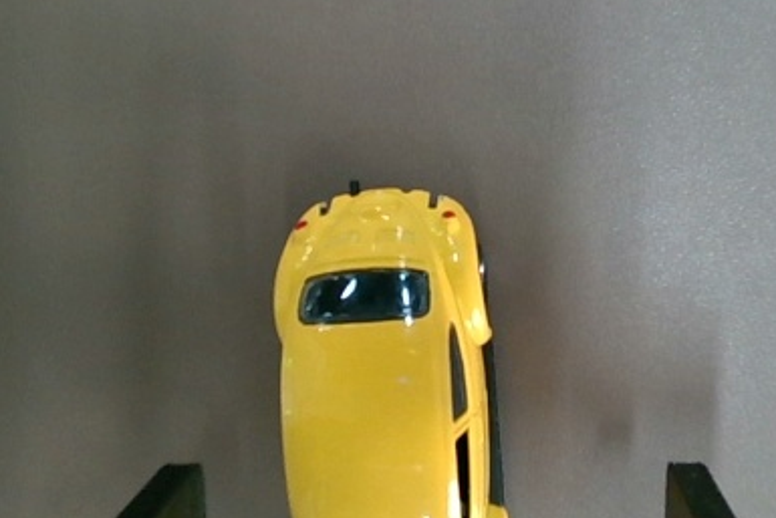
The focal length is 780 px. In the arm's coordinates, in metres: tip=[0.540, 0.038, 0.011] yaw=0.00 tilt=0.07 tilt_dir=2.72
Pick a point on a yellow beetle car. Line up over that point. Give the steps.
Yellow beetle car: at (388, 426)
Spot straight below the gripper: (436, 479)
Gap right in the picture ≈ -0.008 m
Gap up in the picture ≈ 0.017 m
Picture right, in the arm's axes = (cos(yaw), sin(yaw)) = (cos(0.00), sin(0.00)) = (1.000, 0.000)
Picture up, in the arm's axes = (-sin(yaw), cos(yaw)) = (0.000, 1.000)
Move = gap right × picture right + gap up × picture up = -0.008 × (1.000, 0.000) + 0.017 × (0.000, 1.000) = (-0.008, 0.017) m
Goal = tip + move = (0.540, 0.038) + (-0.008, 0.017) = (0.532, 0.055) m
Length of the move = √((-0.008)² + 0.017²) = 0.019 m
Lined up before the move (within 0.02 m)? 0.019 < 0.02, so yes
